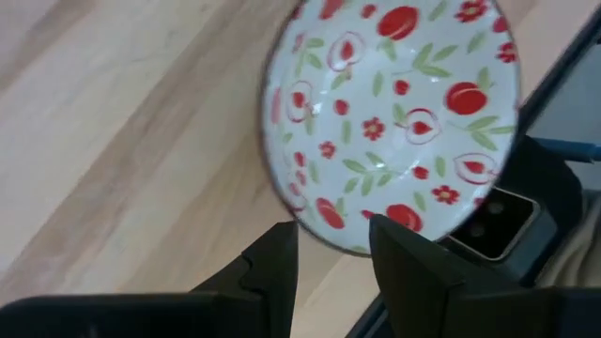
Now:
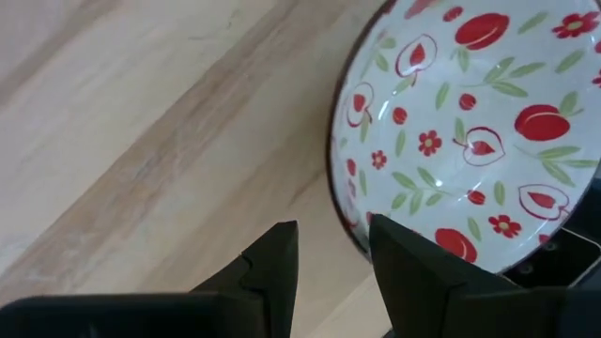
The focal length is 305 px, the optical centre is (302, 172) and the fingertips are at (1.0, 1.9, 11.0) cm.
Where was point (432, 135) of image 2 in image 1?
[375, 121]
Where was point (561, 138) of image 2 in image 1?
[483, 110]
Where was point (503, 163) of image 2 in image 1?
[440, 139]
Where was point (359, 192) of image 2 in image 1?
[309, 181]
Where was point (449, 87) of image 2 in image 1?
[383, 76]
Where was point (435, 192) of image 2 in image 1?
[384, 172]
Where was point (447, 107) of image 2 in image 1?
[384, 94]
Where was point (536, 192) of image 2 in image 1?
[470, 161]
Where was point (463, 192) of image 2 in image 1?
[408, 169]
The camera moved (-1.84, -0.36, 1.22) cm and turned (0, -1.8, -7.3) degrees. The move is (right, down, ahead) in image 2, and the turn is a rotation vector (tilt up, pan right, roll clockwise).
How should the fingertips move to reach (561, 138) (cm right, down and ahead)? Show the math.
In image 1: (483, 110)
Lens distortion: small
Corrected for the turn = (483, 110) rotated by (0, 1.8, 7.3) degrees = (503, 133)
Parallax in x = 503 - 561 = -58 px
Pixels from centre = 503 - 302 = 201 px
Depth = (focal length * move right - pixels from centre * move ahead) / parallax = (305 * (-1.84) - 201 * 1.22) / (-58) = (-561.2 - 245.22) / (-58) = -806.42 / (-58) = 13.9 cm
Right of the camera = (x - centre x) * depth / focal length = (561 - 302) * 13.9 / 305 = 11.8 cm
Down from the camera = (y - centre y) * depth / focal length = (138 - 172) * 13.9 / 305 = -1.5 cm
Offset = (right, down, depth) - fingertips = (11.8, -1.5, 13.9) - (1.0, 1.9, 11.0) = (10.8, -3.4, 2.9) cm
Between the fingers? no
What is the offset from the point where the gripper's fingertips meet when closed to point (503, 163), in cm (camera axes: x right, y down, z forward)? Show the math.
In image 1: (440, 139)
Lens distortion: small
Corrected for the turn = (440, 139) rotated by (0, 1.8, 7.3) degrees = (455, 157)
Parallax in x = 455 - 503 = -48 px
Pixels from centre = 455 - 302 = 153 px
Depth = (focal length * move right - pixels from centre * move ahead) / parallax = (305 * (-1.84) - 153 * 1.22) / (-48) = (-561.2 - 186.66) / (-48) = -747.86 / (-48) = 15.6 cm
Right of the camera = (x - centre x) * depth / focal length = (503 - 302) * 15.6 / 305 = 10.3 cm
Down from the camera = (y - centre y) * depth / focal length = (163 - 172) * 15.6 / 305 = -0.5 cm
Offset = (right, down, depth) - fingertips = (10.3, -0.5, 15.6) - (1.0, 1.9, 11.0) = (9.3, -2.4, 4.6) cm
Between the fingers? no
